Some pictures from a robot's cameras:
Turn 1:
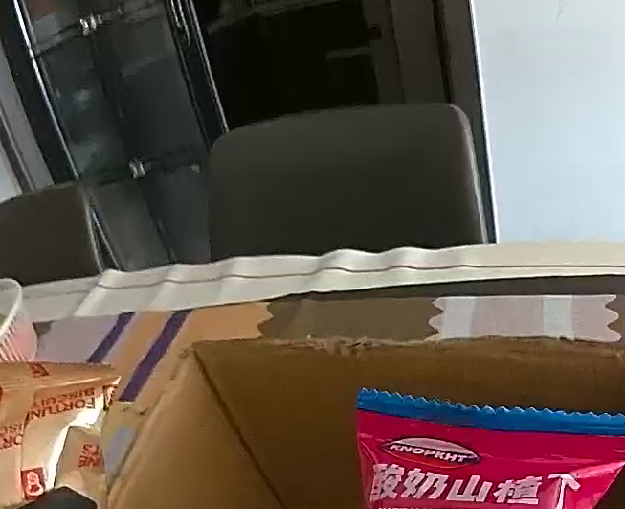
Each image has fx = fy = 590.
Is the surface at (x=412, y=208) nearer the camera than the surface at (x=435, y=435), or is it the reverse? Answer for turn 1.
The surface at (x=435, y=435).

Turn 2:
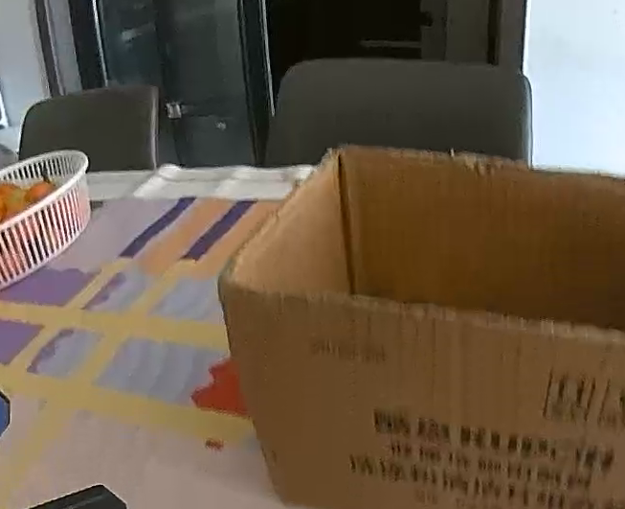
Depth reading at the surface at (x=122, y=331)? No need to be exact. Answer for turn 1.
0.66 meters.

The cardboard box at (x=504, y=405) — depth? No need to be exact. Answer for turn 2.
0.21 meters.

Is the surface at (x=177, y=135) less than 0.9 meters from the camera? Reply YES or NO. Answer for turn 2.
NO.

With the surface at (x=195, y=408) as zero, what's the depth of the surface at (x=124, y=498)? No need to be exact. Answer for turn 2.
-0.06 meters.

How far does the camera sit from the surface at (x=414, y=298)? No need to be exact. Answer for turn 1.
0.55 meters.

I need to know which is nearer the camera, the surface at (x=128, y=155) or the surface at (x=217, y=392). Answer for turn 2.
The surface at (x=217, y=392).

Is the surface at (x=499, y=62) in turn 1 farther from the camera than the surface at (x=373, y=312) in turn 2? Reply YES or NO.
YES.

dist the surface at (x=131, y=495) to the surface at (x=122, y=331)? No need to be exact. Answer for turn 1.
0.44 meters.

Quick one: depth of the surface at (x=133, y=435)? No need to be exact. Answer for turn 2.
0.39 meters.

